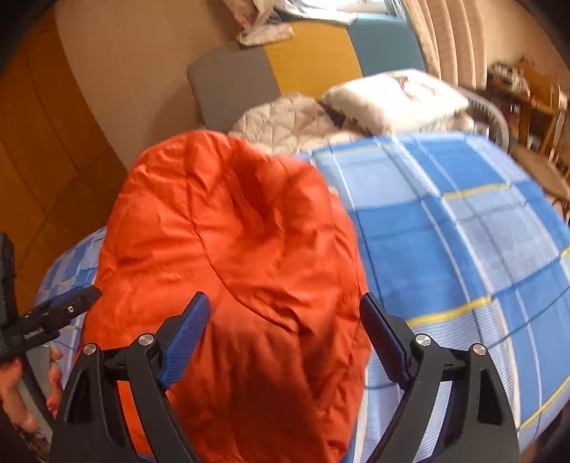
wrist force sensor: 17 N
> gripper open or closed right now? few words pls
It's open
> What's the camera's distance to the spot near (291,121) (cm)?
71.0 centimeters.
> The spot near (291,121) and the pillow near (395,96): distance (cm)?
37.1 centimeters.
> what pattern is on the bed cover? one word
Plaid
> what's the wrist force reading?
The wrist force sensor reads 17 N.
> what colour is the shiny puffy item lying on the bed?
It's a bright orange-red.
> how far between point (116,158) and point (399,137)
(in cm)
176.7 centimeters.
